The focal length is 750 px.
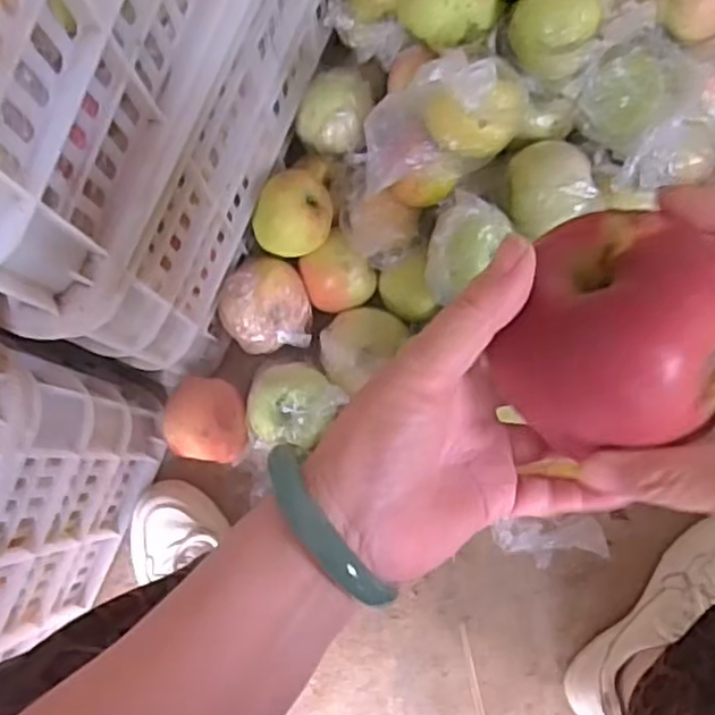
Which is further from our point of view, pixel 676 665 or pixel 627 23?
pixel 627 23

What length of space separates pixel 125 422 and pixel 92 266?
0.735 feet

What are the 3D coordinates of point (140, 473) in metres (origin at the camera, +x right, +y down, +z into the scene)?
(-0.208, 0.114, 0.705)

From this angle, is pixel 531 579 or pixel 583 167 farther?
pixel 531 579

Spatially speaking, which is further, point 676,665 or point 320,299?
point 320,299

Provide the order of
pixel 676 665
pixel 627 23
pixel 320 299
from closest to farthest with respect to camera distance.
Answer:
pixel 676 665
pixel 627 23
pixel 320 299

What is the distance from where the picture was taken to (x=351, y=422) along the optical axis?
0.25 meters

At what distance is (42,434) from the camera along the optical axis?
512 mm

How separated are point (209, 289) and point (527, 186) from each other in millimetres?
267

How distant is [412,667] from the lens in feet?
2.22

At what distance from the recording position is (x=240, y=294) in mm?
657

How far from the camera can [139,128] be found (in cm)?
44.0

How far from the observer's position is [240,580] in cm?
24.4

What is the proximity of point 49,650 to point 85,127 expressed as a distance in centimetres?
25.3

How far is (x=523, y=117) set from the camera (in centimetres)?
60.9

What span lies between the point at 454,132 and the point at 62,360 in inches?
15.74

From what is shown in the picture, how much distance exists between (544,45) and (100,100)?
12.93 inches

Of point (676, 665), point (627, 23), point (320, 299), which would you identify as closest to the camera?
point (676, 665)

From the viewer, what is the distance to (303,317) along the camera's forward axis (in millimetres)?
682

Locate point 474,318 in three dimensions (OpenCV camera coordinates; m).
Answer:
(0.038, -0.011, 0.248)

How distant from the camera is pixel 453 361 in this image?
0.25 m

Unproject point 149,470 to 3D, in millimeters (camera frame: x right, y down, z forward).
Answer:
(-200, 111, 708)

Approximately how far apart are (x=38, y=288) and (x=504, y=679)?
0.53 metres
